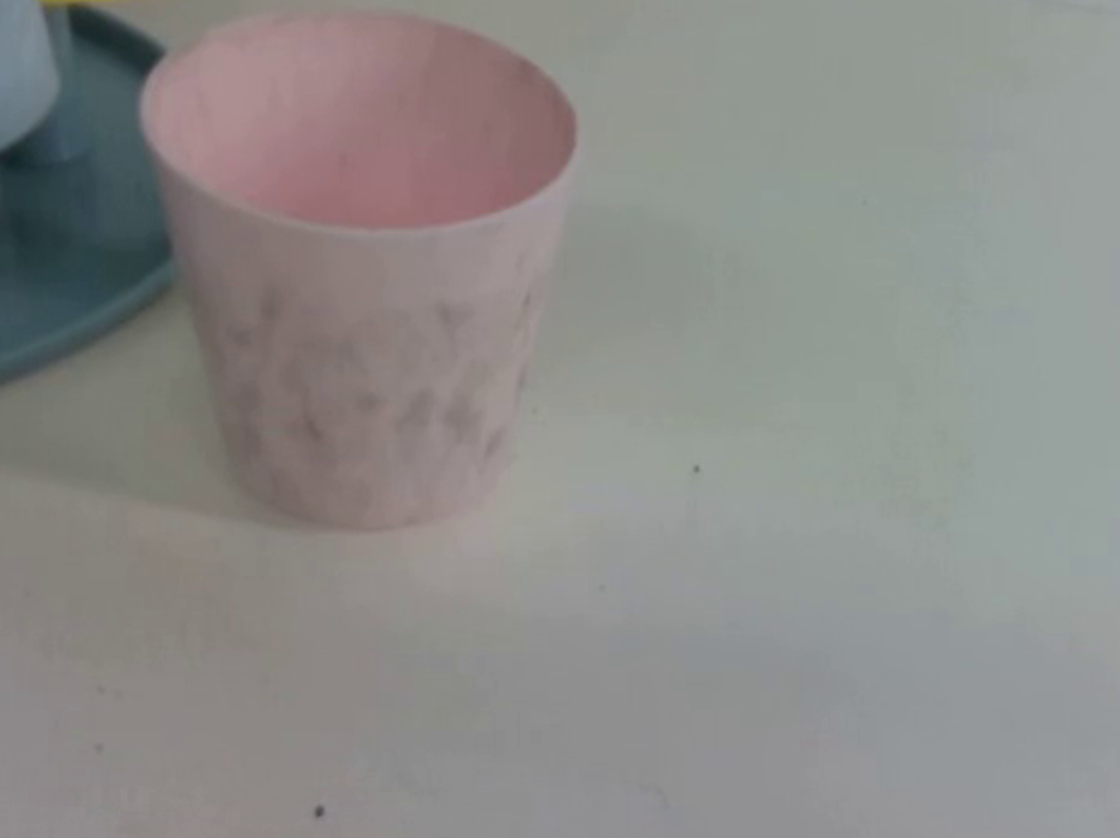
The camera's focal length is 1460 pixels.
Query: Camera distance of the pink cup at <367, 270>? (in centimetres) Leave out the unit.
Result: 25.4
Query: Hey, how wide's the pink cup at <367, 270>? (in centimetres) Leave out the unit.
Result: 7.1
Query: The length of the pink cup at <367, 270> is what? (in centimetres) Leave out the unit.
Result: 10.6
